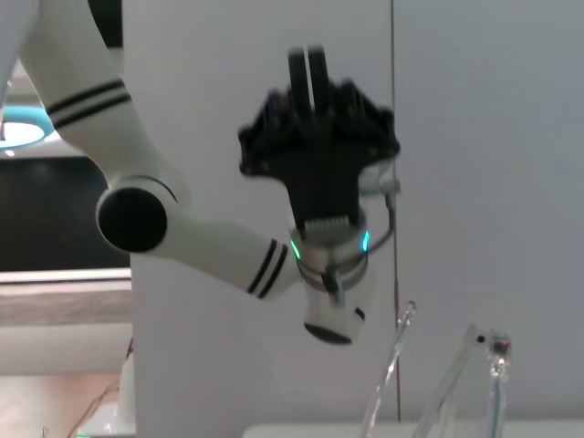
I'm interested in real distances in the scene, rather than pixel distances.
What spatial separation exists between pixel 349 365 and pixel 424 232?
234mm

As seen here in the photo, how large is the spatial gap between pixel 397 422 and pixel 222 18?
0.67 m

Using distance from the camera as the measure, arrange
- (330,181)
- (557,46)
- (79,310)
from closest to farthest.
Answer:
(330,181) < (557,46) < (79,310)

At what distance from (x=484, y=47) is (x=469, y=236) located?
0.917ft

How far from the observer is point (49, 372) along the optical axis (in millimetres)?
4225

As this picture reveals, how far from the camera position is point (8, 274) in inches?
181.29

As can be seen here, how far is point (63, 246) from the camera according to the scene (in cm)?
458.2

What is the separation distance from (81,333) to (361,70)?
12.907 ft

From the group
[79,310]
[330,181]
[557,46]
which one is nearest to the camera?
[330,181]

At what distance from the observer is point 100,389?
3.79 metres

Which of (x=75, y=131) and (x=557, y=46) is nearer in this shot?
(x=75, y=131)

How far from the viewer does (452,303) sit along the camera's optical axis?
844mm

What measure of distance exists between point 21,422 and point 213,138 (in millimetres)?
3225

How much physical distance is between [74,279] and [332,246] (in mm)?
4510

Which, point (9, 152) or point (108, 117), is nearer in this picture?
point (108, 117)

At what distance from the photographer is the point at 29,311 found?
425.8 centimetres

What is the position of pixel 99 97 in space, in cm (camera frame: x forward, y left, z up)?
(47.8, 17.1, 10.6)

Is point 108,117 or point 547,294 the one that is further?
point 547,294

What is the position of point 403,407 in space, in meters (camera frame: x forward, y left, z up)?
(0.855, -0.162, -0.288)

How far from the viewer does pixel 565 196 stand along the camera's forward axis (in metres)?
0.83

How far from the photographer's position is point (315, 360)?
853 mm

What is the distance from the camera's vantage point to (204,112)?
0.84 meters

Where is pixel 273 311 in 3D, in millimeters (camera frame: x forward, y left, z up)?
(849, 39, -140)
